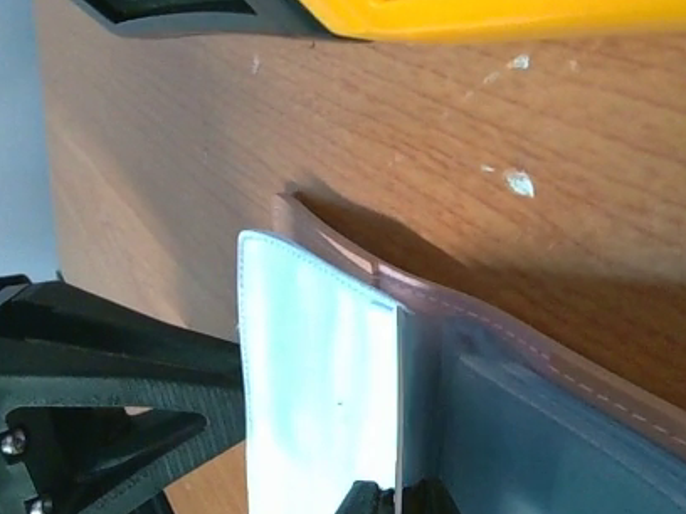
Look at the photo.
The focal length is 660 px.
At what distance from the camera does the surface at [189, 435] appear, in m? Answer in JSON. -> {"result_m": 0.18}
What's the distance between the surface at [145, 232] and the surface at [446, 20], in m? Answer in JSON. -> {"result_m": 0.28}
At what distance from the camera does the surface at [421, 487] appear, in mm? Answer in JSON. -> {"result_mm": 83}
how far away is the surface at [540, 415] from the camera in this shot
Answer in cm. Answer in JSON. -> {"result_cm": 10}
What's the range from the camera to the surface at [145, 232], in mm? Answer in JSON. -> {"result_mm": 319}
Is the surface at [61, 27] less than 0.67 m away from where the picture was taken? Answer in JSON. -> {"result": true}
